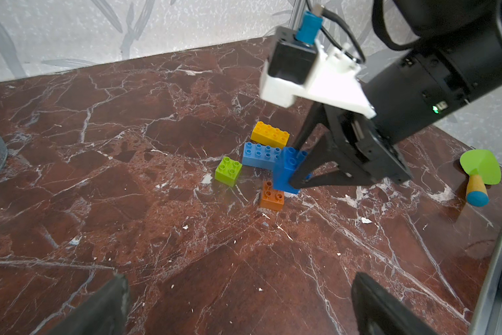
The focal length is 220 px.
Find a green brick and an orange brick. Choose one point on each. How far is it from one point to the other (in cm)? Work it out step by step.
Green brick: pixel (227, 173), depth ~ 32.9 cm
Orange brick: pixel (271, 202), depth ~ 31.2 cm
Offset across the image ~ 7.3 cm
Depth offset = 32.9 - 31.2 = 1.7 cm
Straight-line distance = sqrt(offset across the image**2 + depth offset**2) = sqrt(7.3**2 + 1.7**2) = 7.5 cm
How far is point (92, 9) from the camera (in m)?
0.456
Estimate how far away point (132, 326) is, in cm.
21.5
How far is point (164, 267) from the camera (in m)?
0.252
